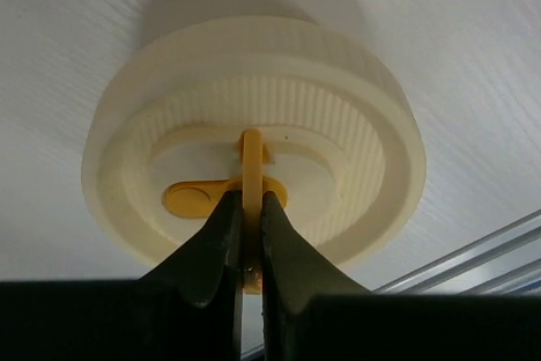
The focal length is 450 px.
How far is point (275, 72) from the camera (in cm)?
11.9
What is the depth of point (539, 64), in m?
0.18
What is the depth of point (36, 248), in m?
0.27
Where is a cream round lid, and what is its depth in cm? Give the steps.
Location: (330, 112)
Opposite edges: (87, 139), (421, 141)
Apparent size = √((421 - 87)² + (141 - 139)²) = 334 px
Real size ≈ 10.1 cm
Depth = focal length · real size / apparent size = 450 · 10.1 / 334 = 13.6 cm
